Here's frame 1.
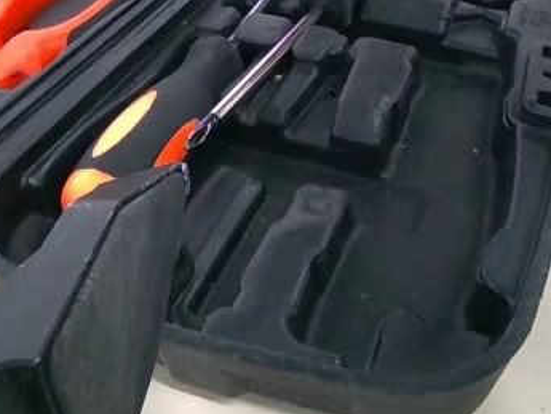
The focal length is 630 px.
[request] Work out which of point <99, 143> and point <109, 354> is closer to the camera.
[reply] Point <109, 354>
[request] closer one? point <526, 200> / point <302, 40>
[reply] Point <526, 200>
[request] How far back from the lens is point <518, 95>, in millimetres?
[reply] About 190mm
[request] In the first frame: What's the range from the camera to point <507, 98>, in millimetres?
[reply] About 191mm
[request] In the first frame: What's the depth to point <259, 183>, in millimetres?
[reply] About 182mm
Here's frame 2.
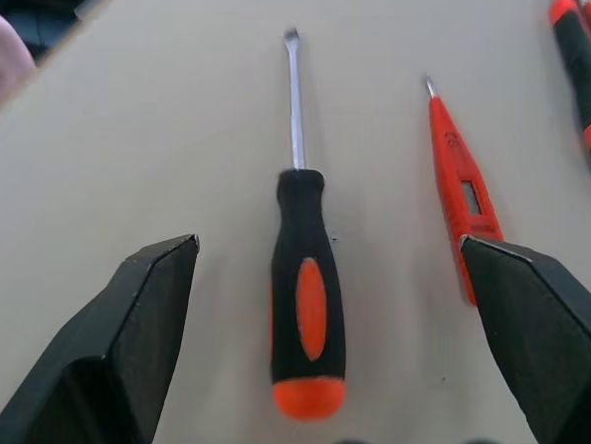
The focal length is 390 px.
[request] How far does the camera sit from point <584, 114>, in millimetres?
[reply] About 195mm
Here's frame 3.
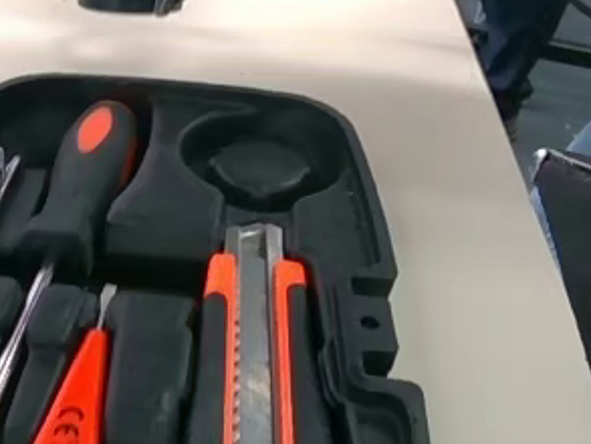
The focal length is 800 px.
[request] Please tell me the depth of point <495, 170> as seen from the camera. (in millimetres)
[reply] About 322mm
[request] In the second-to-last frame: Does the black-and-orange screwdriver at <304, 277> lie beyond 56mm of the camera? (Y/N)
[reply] Y
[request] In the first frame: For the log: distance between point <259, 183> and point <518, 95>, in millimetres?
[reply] About 86mm
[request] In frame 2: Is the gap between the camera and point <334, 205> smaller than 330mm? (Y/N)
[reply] Y
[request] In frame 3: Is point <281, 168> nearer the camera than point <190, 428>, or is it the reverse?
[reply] Point <190, 428>
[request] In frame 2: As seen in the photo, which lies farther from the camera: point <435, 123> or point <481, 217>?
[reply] Point <435, 123>
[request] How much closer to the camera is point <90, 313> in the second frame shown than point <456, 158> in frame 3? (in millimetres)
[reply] 263mm
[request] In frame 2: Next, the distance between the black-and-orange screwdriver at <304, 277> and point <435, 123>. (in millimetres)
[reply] About 103mm
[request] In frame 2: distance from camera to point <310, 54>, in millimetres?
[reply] About 204mm
